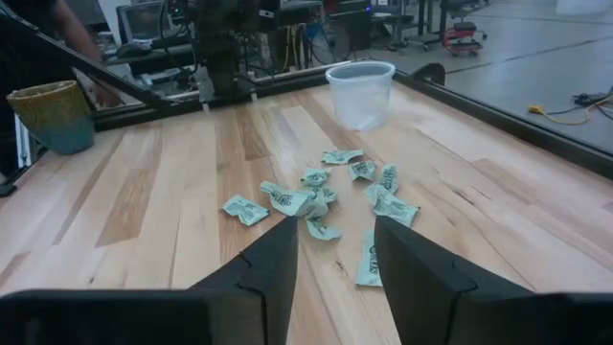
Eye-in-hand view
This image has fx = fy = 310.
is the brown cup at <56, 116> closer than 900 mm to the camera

yes

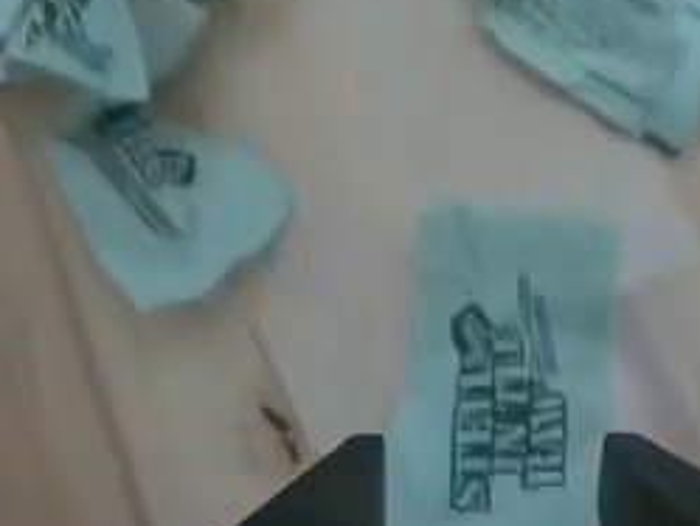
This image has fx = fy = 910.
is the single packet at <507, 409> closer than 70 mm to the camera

no

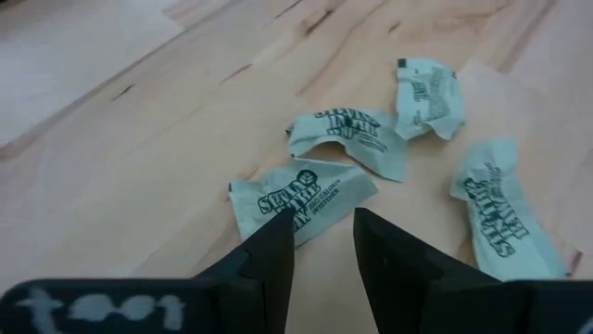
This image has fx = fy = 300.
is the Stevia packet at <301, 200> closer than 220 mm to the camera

yes

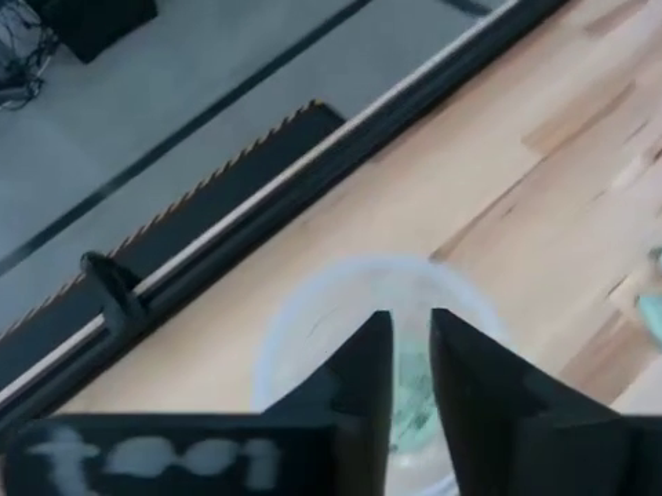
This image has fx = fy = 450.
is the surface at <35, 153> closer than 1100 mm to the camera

no

